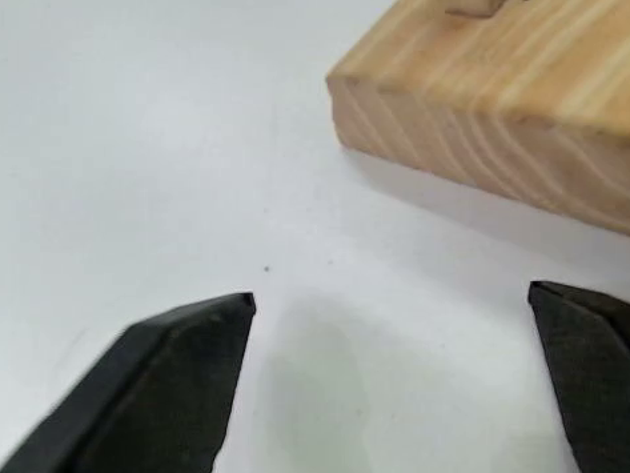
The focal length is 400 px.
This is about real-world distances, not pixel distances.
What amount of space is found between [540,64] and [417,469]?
10.5cm

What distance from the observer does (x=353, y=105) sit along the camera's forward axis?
136 mm

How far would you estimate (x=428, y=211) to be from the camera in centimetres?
12.4

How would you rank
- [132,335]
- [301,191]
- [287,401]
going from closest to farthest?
1. [132,335]
2. [287,401]
3. [301,191]

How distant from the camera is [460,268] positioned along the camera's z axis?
0.109 meters

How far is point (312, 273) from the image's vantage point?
12.2 cm

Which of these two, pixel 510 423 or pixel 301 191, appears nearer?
pixel 510 423

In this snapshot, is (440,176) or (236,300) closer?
(236,300)

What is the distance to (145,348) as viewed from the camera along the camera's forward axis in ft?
0.216

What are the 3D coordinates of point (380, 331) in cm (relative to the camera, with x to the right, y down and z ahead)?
(1.8, 2.6, 10.5)

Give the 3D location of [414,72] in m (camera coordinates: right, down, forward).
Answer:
(0.029, -0.047, 0.121)

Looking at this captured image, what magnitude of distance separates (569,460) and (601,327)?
0.114 ft

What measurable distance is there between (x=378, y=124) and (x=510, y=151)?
0.144 feet

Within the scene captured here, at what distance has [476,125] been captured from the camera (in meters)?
0.109

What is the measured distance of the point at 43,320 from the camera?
14.0 centimetres

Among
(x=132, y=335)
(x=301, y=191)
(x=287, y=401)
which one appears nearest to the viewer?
(x=132, y=335)

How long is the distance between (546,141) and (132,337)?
0.100 m

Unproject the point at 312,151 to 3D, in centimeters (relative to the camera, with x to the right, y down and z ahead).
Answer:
(0.0, -3.1, 15.4)

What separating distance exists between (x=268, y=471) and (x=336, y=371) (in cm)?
2.8

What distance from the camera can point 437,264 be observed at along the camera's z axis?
0.367 ft

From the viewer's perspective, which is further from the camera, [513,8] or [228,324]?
[513,8]

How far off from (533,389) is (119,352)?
8.5cm

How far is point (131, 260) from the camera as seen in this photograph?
0.478 ft
